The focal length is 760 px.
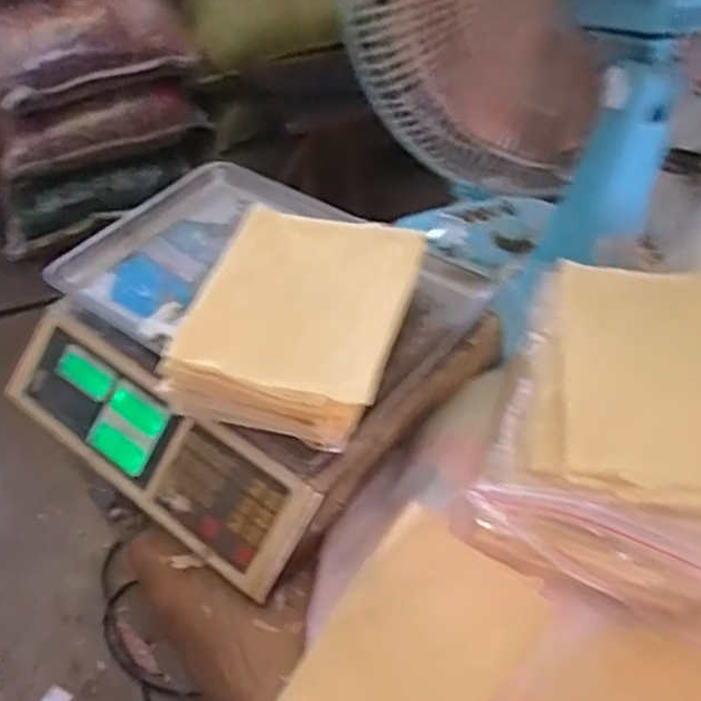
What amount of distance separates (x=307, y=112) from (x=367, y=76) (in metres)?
0.905

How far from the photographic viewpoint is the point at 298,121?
161.6 centimetres

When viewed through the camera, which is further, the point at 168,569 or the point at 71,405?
the point at 71,405

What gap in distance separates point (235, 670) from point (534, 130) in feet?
2.055

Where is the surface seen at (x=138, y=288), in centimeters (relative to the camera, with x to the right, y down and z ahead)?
(-19.3, -5.4, 67.6)

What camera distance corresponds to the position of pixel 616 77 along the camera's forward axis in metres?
0.675

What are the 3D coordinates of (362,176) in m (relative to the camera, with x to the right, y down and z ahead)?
(0.014, -0.369, 1.737)

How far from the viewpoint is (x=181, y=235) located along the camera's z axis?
0.756 metres

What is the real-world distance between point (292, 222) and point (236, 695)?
1.224 ft

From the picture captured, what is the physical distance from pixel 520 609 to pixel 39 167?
137.1 cm

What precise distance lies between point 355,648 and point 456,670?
6.5cm

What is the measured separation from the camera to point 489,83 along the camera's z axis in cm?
82.9

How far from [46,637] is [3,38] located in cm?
107.4

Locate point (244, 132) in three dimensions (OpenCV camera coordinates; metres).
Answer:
(-0.232, -0.448, 1.648)

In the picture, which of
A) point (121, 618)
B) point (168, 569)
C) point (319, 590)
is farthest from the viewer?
point (121, 618)

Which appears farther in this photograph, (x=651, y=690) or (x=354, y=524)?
(x=354, y=524)

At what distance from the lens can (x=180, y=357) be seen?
1.774 ft

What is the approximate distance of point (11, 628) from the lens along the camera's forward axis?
1.000 meters

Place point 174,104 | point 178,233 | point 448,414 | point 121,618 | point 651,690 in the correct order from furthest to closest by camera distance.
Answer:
point 174,104 → point 121,618 → point 178,233 → point 448,414 → point 651,690

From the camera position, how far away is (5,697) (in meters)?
0.916

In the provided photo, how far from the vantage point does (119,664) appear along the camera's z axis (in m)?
0.961

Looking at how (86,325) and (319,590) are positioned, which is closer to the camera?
(319,590)

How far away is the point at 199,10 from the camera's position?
163.6cm
